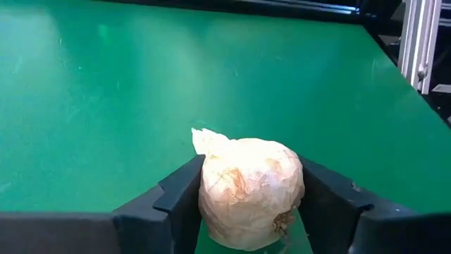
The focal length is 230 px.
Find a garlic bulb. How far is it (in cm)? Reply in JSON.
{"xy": [251, 192], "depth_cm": 7.7}
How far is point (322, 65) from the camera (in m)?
0.211
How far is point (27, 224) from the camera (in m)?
0.035
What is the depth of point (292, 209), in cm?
8.3
